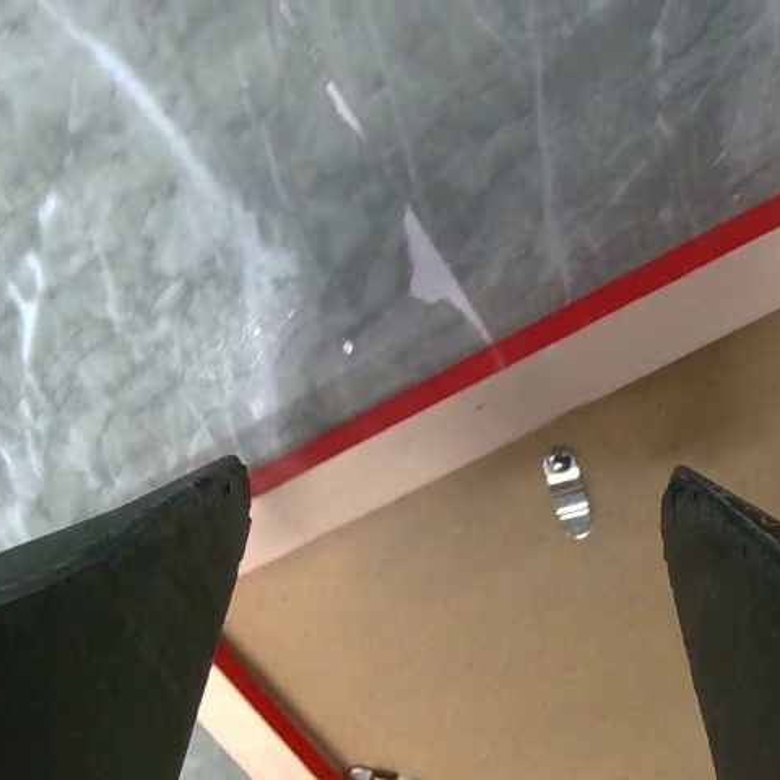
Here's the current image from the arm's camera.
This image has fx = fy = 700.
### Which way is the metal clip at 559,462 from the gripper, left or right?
right

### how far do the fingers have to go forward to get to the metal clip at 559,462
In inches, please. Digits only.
0.4

